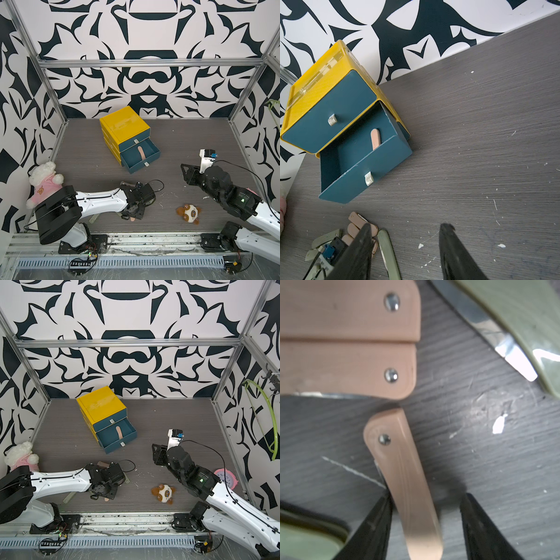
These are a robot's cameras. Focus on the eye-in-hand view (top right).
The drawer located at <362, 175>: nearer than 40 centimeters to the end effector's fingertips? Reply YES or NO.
YES
